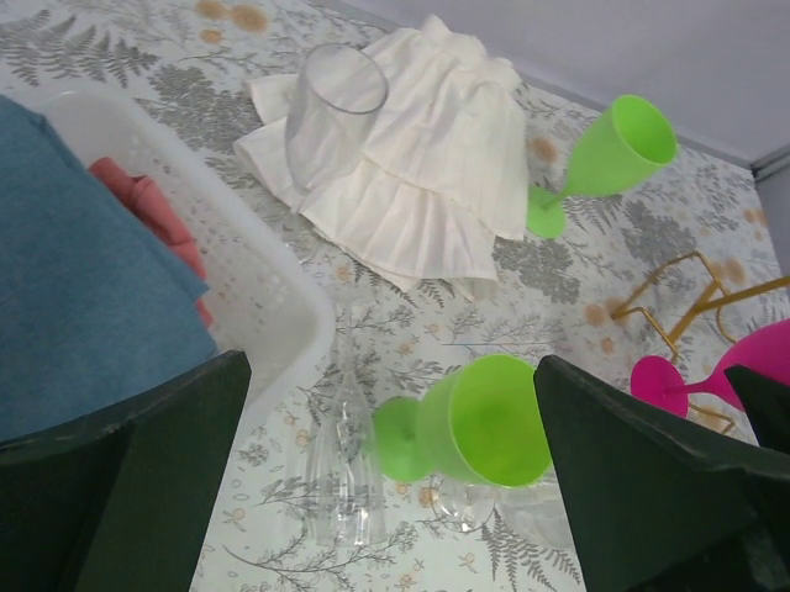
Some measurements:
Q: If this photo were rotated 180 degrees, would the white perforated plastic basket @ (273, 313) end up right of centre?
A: Yes.
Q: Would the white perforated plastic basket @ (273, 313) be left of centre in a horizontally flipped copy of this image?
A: No.
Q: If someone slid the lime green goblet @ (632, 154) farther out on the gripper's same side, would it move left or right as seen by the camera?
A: Right.
